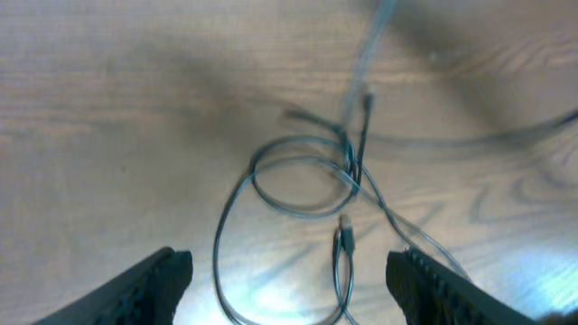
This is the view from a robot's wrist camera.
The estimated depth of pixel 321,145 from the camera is 380 mm.
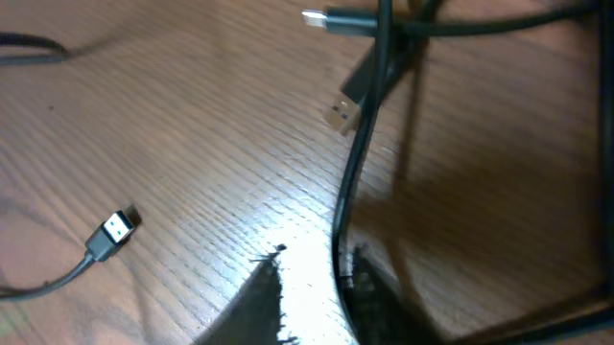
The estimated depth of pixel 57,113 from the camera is 179 mm.
